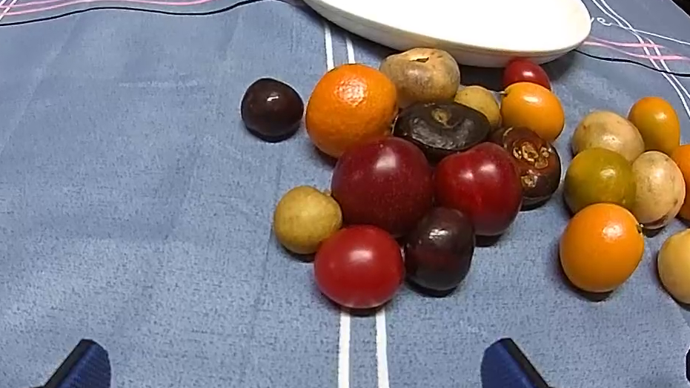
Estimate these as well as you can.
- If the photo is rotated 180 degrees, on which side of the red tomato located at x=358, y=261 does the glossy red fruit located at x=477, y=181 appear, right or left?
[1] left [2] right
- 1
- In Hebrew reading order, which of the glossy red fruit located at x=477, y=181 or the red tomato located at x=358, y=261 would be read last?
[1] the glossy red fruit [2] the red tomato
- 2
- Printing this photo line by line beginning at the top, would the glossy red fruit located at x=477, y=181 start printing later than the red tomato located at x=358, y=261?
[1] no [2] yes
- 1
